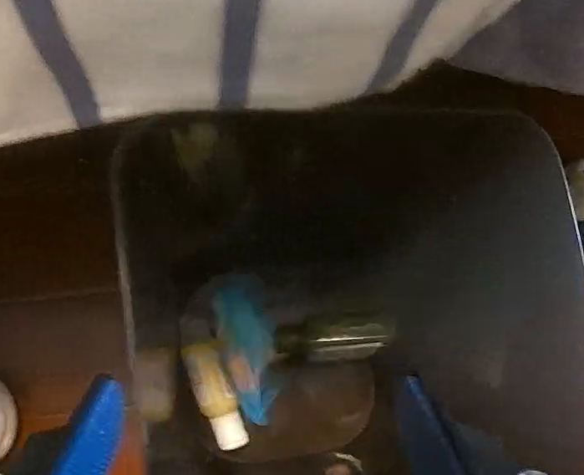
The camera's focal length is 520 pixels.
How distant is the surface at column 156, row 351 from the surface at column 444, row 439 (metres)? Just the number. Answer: 0.107
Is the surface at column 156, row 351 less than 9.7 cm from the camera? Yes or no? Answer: no
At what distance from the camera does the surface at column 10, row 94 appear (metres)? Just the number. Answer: 0.142
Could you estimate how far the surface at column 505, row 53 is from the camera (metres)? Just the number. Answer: 0.188
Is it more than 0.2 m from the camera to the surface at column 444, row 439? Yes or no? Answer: no
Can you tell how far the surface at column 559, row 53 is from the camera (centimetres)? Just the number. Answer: 18.4
